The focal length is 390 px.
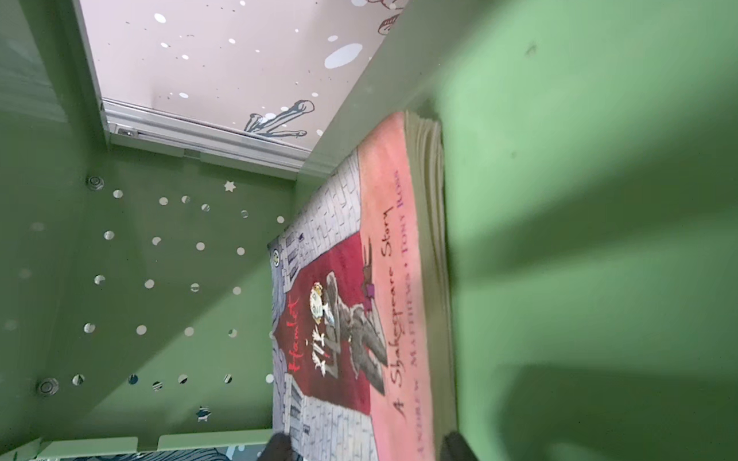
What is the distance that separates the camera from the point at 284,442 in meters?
0.087

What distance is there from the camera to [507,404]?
0.098 metres

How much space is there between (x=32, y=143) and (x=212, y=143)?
0.522 meters

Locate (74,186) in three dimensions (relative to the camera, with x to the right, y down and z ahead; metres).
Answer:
(-0.194, -0.027, 0.253)

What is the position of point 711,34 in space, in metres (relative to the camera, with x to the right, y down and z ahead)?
(0.060, -0.032, 0.068)

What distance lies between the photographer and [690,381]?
0.065m

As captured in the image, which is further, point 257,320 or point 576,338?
point 257,320

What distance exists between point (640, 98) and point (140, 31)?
23.48 inches

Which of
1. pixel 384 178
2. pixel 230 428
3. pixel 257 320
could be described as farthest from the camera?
pixel 257 320

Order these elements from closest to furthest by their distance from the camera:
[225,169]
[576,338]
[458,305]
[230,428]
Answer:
[576,338], [458,305], [230,428], [225,169]

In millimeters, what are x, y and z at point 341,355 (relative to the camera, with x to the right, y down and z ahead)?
(-13, 54, 178)

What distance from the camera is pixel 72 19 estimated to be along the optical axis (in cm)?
18.1

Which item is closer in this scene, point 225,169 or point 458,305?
point 458,305

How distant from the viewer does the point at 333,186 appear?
186 mm

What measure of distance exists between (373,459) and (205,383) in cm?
17.3

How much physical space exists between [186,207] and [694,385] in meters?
0.308

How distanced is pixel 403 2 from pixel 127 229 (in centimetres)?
37.0

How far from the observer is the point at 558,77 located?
0.097 metres

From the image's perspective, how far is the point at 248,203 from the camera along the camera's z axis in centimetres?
32.1

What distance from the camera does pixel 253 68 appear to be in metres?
0.563

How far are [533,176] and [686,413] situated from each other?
0.182ft

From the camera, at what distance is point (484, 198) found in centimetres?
11.6

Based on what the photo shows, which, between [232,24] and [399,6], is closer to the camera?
[399,6]
